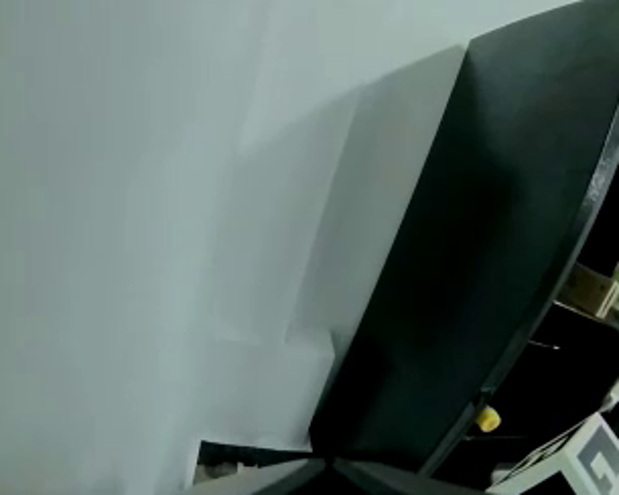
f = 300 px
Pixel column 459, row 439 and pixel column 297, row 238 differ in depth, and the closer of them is pixel column 459, row 439.
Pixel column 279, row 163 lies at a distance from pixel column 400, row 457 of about 49 cm.
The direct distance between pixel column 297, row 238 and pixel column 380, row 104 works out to 28 cm.
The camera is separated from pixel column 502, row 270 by 33 cm.
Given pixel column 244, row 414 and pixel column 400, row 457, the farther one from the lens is pixel column 244, row 414.
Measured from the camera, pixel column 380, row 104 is 54 cm away.
